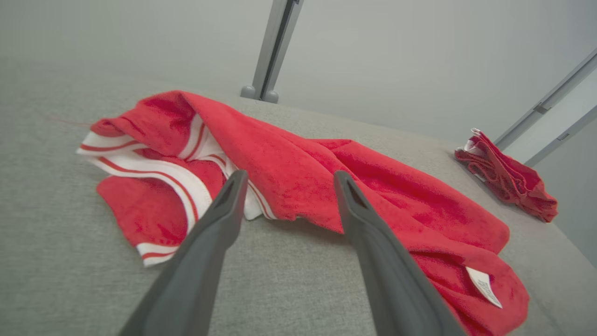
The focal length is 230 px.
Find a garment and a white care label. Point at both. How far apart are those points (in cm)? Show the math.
Garment: pixel (515, 182), depth ≈ 36.9 cm
White care label: pixel (479, 276), depth ≈ 20.5 cm
Difference across the image ≈ 20.8 cm
Depth difference = 36.9 − 20.5 = 16.4 cm
Distance = √(difference across the image² + depth difference²) = √(20.8² + 16.4²) = 26.5 cm
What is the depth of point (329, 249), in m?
0.206
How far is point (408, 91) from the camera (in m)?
0.759
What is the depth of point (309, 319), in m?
0.164
